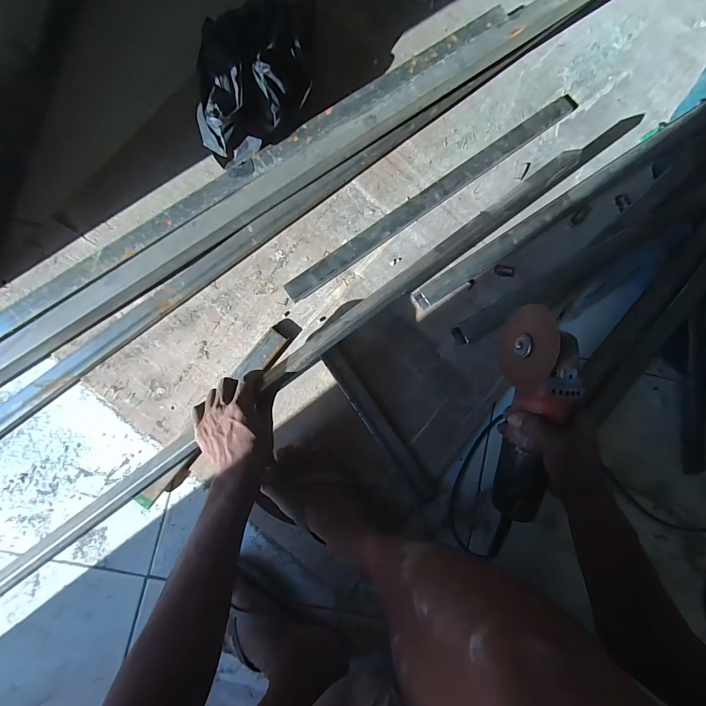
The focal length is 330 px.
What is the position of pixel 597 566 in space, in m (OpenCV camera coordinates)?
(0.261, 0.229, 0.351)

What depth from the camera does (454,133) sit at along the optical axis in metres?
0.61

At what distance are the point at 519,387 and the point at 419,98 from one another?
0.48 meters

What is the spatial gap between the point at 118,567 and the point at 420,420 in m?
0.54

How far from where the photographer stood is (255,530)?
52.8 centimetres

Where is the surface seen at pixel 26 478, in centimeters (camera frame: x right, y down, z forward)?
(-51.4, 19.8, 51.4)

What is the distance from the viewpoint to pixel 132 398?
527 millimetres

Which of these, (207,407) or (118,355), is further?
(118,355)

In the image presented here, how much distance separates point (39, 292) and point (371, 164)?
0.57m

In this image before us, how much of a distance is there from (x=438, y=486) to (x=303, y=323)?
35.2cm

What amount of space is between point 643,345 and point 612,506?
1.251 ft

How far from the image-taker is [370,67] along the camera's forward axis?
0.61 metres

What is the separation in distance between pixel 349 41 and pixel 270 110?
256 mm

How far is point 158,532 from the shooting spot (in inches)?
20.56

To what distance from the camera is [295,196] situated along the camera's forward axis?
542mm

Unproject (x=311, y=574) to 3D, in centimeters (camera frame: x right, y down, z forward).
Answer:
(-6.7, 35.5, 52.3)

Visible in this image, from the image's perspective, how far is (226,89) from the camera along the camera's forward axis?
46.8 cm

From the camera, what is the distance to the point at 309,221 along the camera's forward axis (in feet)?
1.88

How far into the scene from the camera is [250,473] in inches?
15.46

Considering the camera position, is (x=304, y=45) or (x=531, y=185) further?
(x=304, y=45)

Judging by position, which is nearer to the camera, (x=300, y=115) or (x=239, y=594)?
(x=239, y=594)
